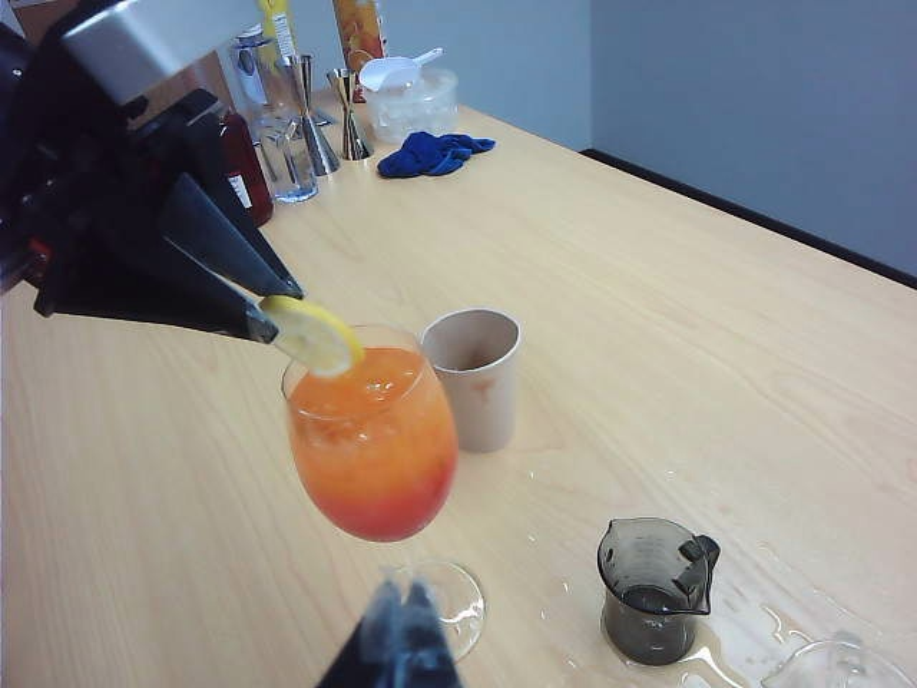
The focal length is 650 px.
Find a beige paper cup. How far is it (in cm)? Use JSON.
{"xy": [469, 344], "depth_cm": 51.4}
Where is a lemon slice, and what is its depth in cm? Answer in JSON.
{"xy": [313, 337], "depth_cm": 29.2}
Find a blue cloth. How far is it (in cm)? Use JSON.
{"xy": [424, 154], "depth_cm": 96.3}
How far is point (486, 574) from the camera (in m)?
0.425
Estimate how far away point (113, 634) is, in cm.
42.3
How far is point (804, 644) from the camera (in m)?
0.367
